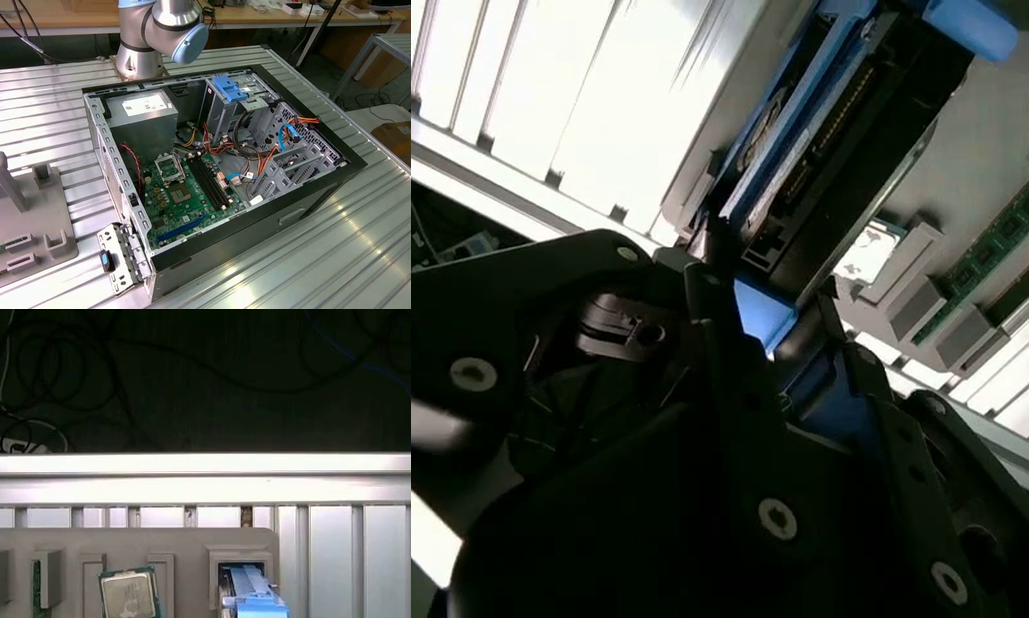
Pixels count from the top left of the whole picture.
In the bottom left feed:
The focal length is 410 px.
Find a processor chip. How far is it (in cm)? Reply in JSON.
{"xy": [130, 596], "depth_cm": 26.7}
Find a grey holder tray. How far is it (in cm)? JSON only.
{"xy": [191, 611], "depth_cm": 28.0}
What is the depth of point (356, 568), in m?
0.29
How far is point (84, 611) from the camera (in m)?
0.27
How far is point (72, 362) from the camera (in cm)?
108.6
